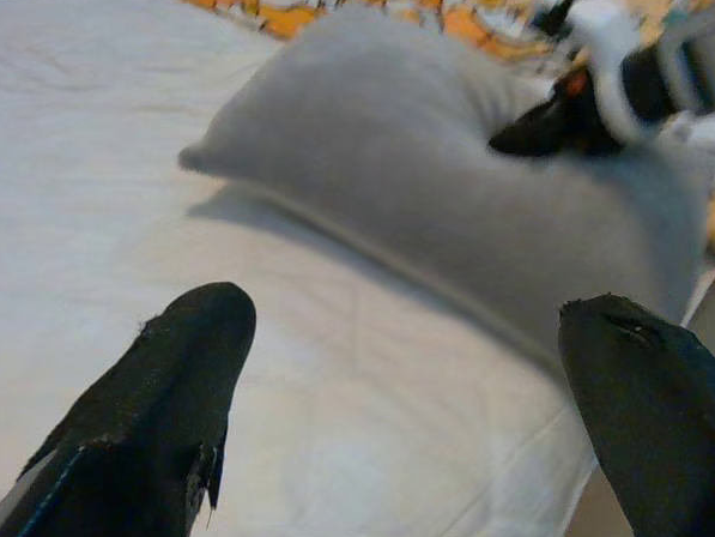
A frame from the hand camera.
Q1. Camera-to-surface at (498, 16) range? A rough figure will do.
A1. I'd say 29 inches.

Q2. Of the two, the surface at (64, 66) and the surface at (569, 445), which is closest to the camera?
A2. The surface at (569, 445) is nearer the lens.

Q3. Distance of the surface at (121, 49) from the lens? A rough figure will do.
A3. 28 inches.

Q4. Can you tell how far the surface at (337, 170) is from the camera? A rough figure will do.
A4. Close to 15 inches.

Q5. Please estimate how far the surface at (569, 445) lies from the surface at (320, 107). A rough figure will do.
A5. Straight line: 12 inches.

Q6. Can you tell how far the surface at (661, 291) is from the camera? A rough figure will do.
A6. It's 13 inches away.

